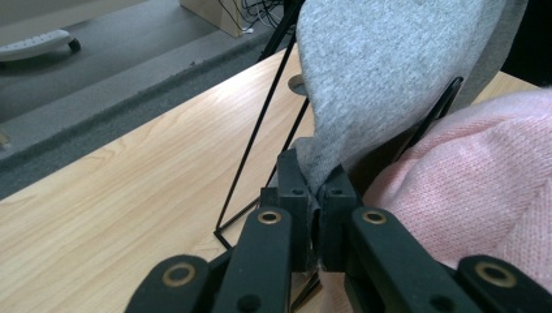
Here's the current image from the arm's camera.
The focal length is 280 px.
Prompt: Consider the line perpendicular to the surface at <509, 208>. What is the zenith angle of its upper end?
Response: Approximately 48 degrees.

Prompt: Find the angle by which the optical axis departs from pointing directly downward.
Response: Approximately 38 degrees.

